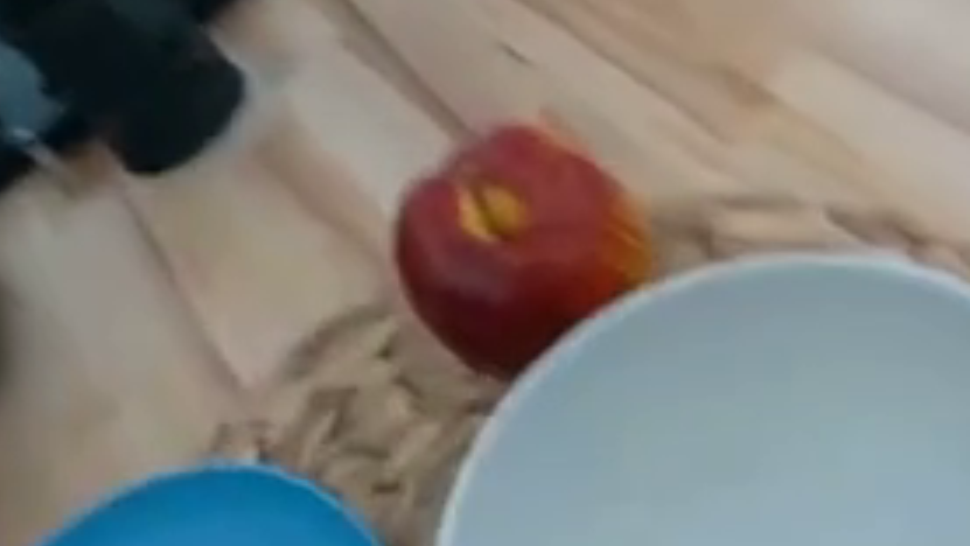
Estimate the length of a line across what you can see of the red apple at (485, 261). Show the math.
Real span: about 6.7 cm
Edge pixels: (418, 310), (606, 176)
Span in pixels = sqrt((606 - 418)^2 + (310 - 176)^2) = 231 px
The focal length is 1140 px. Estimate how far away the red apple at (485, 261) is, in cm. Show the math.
Depth = focal length * real span / span in pixels = 1140 * 6.7 / 231 = 33.1 cm
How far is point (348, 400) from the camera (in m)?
0.43
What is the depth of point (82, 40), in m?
0.56
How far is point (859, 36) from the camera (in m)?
0.42
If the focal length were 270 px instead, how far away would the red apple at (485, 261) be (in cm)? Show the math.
Depth = focal length * real span / span in pixels = 270 * 6.7 / 231 = 7.8 cm
